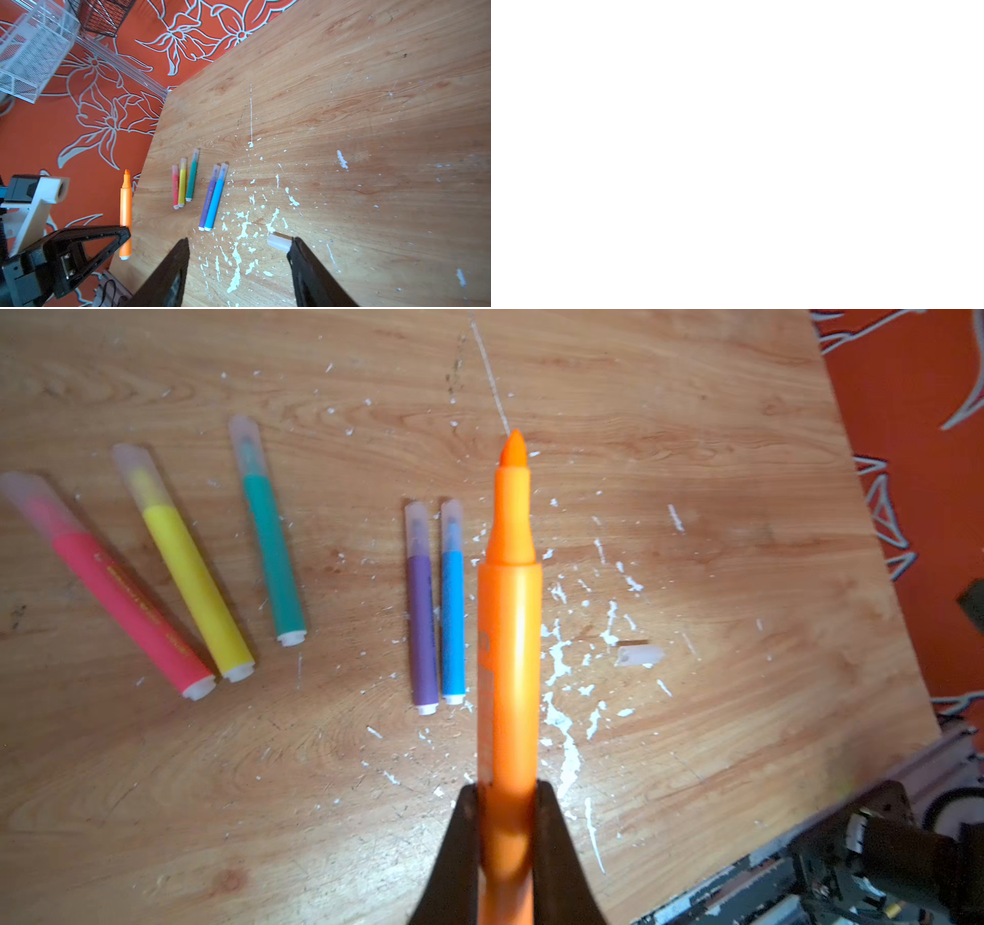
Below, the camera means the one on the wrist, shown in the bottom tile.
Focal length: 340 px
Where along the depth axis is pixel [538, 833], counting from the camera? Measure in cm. Roughly 7.5 cm
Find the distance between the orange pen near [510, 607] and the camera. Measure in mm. Roughly 76 mm
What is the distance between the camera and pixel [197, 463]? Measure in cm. Roughly 20.9 cm
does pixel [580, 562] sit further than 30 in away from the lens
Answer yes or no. No
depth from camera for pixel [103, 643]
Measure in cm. Roughly 18.0 cm
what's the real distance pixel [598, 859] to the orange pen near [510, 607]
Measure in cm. Roughly 26.2 cm
